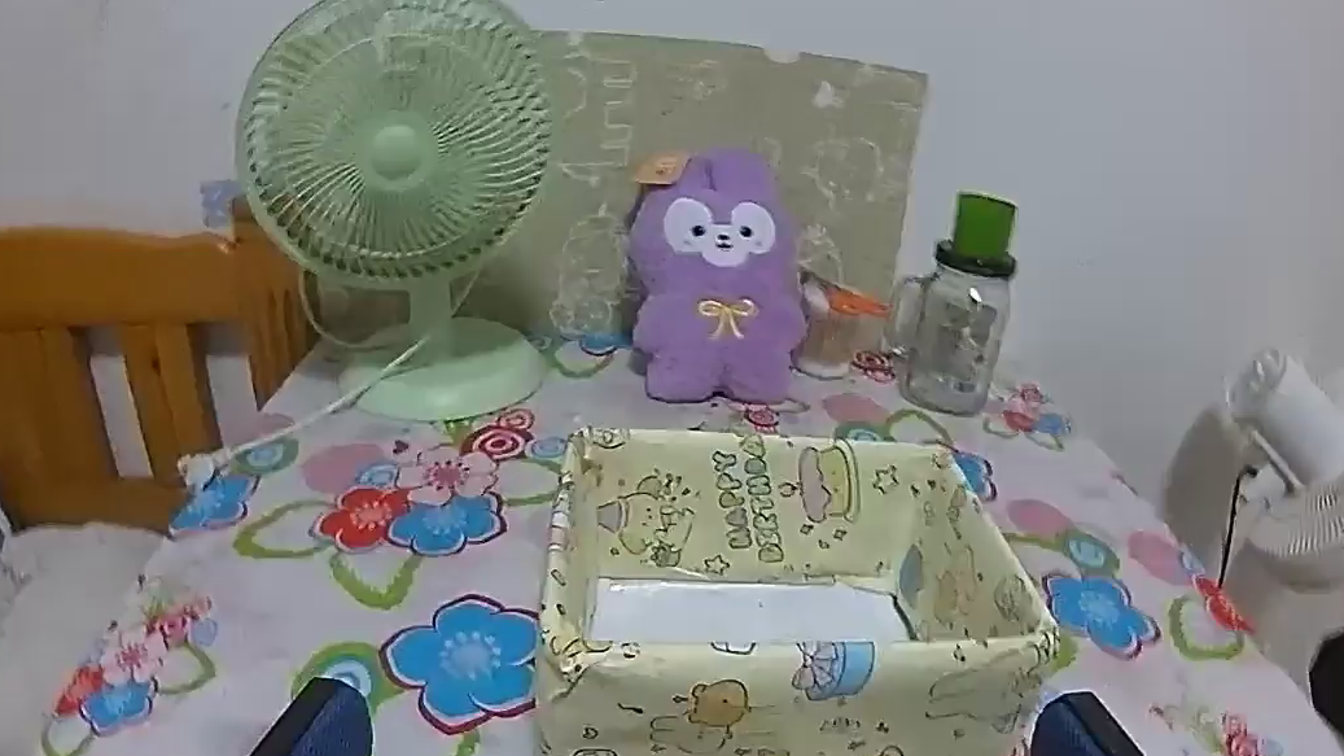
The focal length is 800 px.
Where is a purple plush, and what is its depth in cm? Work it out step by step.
Pixel: (712, 239)
Edges: (642, 280), (796, 273)
Span in pixels = √((796 - 642)² + (280 - 273)²) = 154 px
Real span ≈ 12.6 cm
Depth = focal length · real span / span in pixels = 800 · 12.6 / 154 = 65.5 cm
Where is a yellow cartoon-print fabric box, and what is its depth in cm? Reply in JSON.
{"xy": [669, 719], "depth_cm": 26.6}
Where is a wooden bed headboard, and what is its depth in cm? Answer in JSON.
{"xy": [64, 285], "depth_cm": 61.7}
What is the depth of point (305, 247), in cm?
47.4
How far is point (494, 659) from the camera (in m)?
0.376
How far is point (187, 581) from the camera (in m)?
0.389
